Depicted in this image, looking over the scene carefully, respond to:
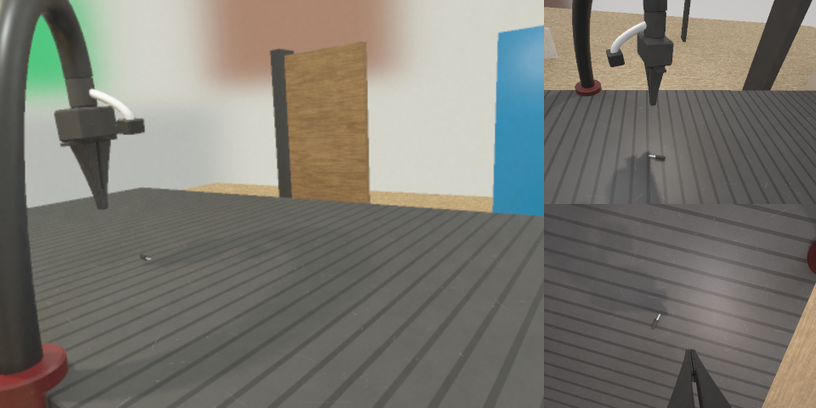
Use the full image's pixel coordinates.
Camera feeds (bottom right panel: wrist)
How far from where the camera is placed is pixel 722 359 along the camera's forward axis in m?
0.255

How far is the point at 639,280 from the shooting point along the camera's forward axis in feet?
0.803

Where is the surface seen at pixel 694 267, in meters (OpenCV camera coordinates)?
(0.034, -0.089, 0.233)

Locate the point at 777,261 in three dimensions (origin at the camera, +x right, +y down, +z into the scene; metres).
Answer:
(0.214, -0.097, 0.221)

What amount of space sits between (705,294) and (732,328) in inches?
4.10

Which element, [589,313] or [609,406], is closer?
[589,313]

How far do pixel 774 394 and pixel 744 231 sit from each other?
147.8 centimetres

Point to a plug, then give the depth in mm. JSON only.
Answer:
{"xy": [655, 322], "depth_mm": 244}

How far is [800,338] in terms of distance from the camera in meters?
0.893

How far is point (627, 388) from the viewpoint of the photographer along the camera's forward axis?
28.3 cm

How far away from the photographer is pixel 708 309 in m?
0.242

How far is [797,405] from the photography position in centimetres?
96.9

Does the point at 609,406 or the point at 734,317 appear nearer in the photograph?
the point at 734,317

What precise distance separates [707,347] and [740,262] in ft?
0.708

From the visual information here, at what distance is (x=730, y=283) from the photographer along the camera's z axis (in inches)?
9.15

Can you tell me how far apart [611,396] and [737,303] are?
426 mm

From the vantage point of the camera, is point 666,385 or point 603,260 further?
point 666,385

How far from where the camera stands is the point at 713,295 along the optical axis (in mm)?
238
